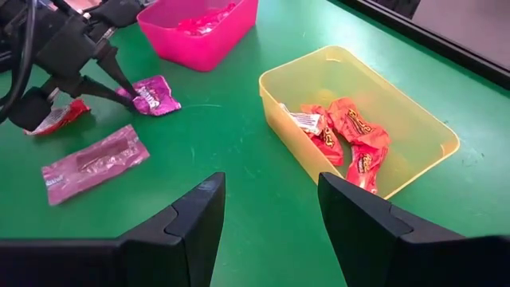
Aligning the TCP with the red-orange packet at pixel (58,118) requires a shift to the left.
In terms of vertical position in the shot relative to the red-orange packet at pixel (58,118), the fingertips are further down.
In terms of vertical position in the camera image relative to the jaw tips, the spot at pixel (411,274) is further down.
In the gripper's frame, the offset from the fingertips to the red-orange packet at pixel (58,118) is 26.7 cm left, 3.2 cm down and 22.9 cm forward.
